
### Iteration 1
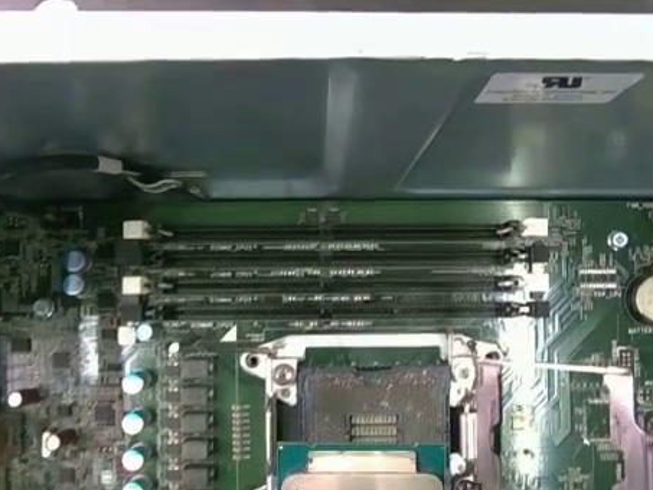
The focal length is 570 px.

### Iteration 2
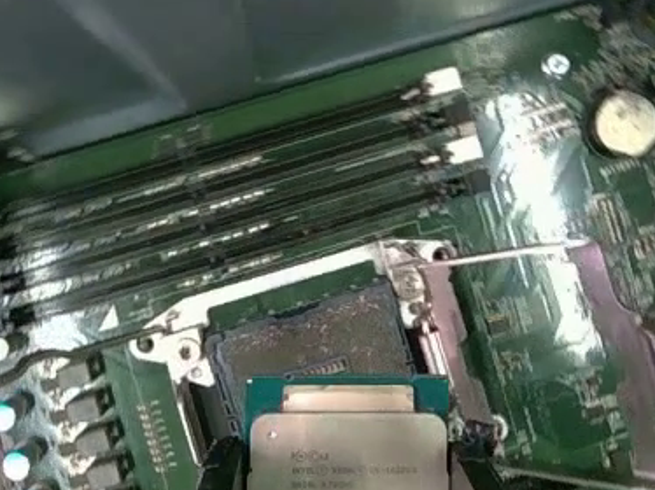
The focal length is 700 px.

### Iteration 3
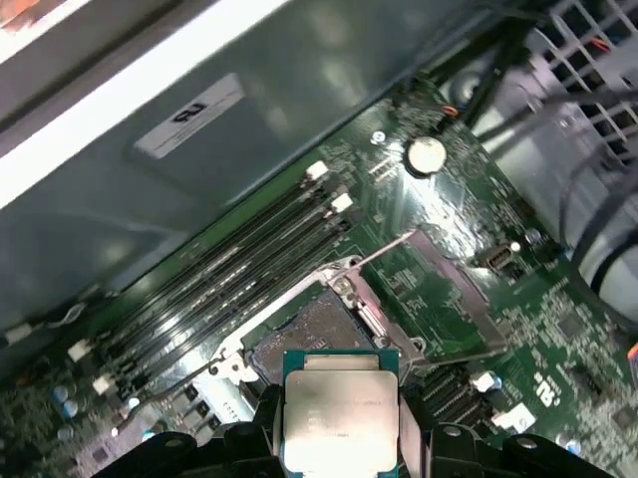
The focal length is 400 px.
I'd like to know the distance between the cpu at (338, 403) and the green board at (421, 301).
~88 mm.
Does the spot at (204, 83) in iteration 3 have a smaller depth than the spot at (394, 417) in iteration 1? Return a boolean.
True
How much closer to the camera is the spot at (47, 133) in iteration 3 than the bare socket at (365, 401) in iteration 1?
156 mm.
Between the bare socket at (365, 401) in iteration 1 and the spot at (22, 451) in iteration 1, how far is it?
~136 mm.
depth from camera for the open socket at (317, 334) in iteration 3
~210 mm.
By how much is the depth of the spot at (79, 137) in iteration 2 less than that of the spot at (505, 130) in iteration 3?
33 mm.
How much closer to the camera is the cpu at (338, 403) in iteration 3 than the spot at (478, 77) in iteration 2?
68 mm.
